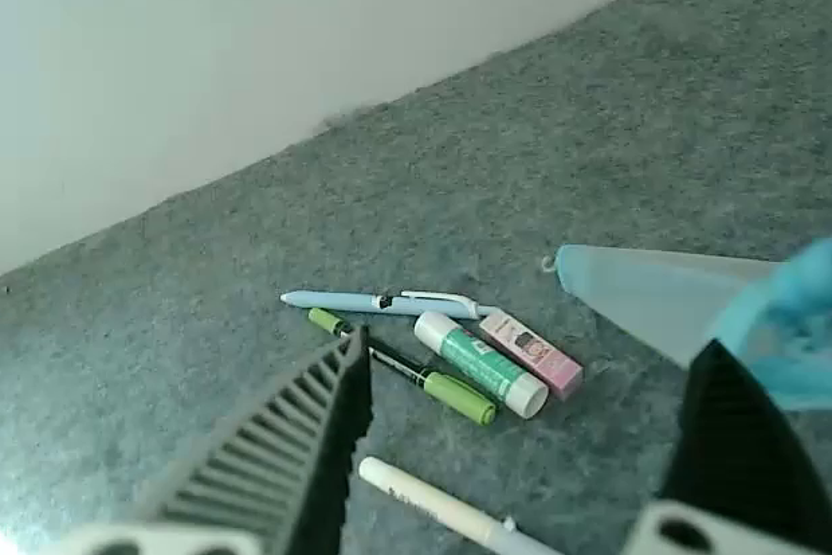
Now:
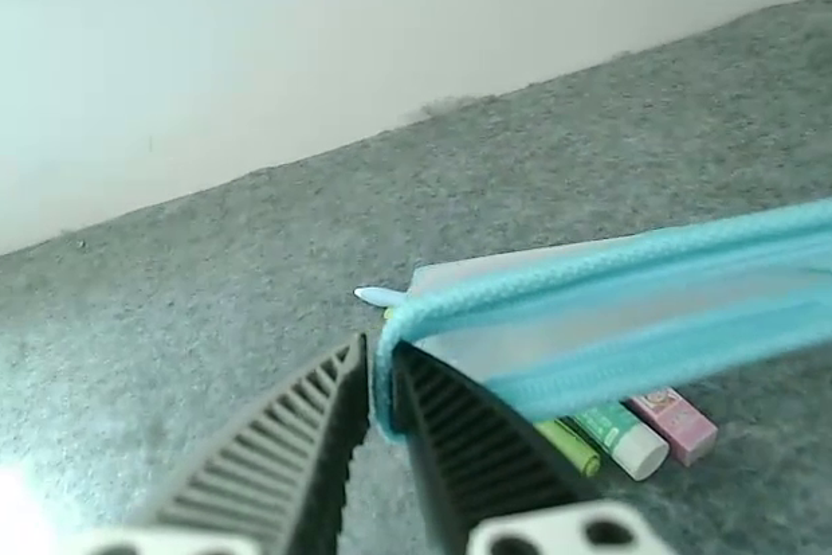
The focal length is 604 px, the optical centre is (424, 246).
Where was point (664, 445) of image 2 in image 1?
[544, 387]
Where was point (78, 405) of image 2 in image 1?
[29, 443]
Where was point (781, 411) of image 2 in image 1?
[635, 347]
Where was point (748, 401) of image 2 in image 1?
[609, 342]
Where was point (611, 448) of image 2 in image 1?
[504, 396]
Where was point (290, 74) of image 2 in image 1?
[192, 102]
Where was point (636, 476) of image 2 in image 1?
[525, 415]
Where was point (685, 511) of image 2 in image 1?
[563, 436]
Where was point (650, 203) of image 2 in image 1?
[525, 187]
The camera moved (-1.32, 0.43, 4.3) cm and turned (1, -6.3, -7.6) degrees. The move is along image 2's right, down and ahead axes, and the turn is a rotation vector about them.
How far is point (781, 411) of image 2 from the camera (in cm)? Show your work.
Same point in image 1: (635, 347)
Lens distortion: small
With the camera's turn undone = (635, 347) rotated by (-1, 6.3, 7.6) degrees = (697, 396)
Parallax in x = 697 − 781 = -84 px
Pixels from centre = 697 − 424 = 273 px
Depth = (focal length × move right − pixels from centre × move ahead) / parallax = (604 × (-1.32) − 273 × 4.3) / (-84) = (-797.28 − 1173.9) / (-84) = -1971.18 / (-84) = 23.5 cm
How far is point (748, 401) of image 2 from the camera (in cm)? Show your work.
Same point in image 1: (609, 342)
Lens distortion: small
With the camera's turn undone = (609, 342) rotated by (-1, 6.3, 7.6) degrees = (669, 386)
Parallax in x = 669 − 748 = -79 px
Pixels from centre = 669 − 424 = 245 px
Depth = (focal length × move right − pixels from centre × move ahead) / parallax = (604 × (-1.32) − 245 × 4.3) / (-79) = (-797.28 − 1053.5) / (-79) = -1850.78 / (-79) = 23.4 cm
